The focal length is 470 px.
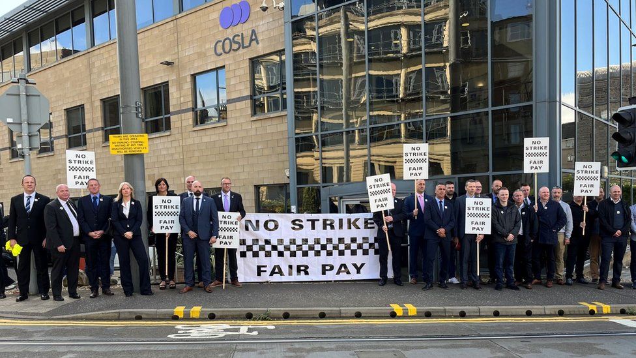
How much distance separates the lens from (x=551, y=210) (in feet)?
29.4

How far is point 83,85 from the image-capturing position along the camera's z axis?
2156cm

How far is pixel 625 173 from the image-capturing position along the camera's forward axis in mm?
13492

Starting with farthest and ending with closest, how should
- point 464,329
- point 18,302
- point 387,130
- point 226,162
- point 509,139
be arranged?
1. point 226,162
2. point 387,130
3. point 509,139
4. point 18,302
5. point 464,329

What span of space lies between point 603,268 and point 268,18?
11.9 metres

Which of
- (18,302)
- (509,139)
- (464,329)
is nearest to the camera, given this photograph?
(464,329)

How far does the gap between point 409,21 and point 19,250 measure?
9691 mm

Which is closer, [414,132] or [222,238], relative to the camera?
[222,238]

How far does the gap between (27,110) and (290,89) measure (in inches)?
279

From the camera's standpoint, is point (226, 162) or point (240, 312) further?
point (226, 162)

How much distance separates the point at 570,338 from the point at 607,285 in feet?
12.7

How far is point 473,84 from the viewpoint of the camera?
35.0 ft

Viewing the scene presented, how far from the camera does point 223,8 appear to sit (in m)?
16.5

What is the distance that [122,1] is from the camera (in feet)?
27.5

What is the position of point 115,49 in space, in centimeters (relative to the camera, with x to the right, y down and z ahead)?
(-875, -556, 2025)

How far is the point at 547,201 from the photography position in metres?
9.11

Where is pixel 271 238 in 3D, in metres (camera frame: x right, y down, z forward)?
(-0.94, 1.20, 9.47)

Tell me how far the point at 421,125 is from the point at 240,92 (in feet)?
23.9

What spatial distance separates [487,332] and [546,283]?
3567mm

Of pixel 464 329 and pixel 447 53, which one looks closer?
pixel 464 329

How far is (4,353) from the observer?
5.37 m

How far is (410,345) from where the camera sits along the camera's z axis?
5.66 meters

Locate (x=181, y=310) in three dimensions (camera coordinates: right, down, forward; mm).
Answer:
(-2085, 2001, 7172)
